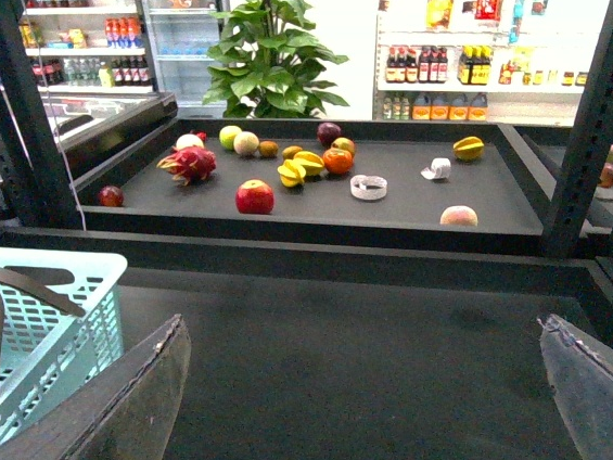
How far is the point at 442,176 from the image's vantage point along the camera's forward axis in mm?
1180

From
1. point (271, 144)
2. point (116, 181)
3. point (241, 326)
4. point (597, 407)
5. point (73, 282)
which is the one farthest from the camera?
point (271, 144)

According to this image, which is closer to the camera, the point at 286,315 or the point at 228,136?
the point at 286,315

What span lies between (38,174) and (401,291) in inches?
29.67

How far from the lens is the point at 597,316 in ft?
2.200

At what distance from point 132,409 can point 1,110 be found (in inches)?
36.65

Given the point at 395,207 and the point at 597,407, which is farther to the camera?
the point at 395,207

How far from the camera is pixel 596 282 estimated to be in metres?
0.684

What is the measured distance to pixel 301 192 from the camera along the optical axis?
45.50 inches

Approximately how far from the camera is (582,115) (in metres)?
0.641

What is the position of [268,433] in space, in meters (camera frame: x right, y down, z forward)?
(-0.049, 0.264, 0.561)

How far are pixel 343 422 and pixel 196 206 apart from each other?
0.708 m

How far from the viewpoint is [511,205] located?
104.2cm

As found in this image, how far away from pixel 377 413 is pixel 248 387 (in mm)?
184

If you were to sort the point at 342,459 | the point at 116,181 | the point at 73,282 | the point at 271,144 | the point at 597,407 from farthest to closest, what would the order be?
the point at 271,144 → the point at 116,181 → the point at 73,282 → the point at 342,459 → the point at 597,407

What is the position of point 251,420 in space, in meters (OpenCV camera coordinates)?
(-0.074, 0.255, 0.578)

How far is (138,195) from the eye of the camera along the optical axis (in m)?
1.180

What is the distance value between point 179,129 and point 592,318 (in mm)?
1365

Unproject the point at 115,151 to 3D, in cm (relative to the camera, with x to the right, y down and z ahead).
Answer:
(-58.5, -24.1, 133.6)

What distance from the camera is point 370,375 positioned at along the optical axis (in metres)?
0.629

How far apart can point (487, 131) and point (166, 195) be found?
40.12 inches

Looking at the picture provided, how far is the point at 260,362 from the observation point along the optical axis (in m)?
0.658

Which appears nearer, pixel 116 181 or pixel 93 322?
pixel 93 322
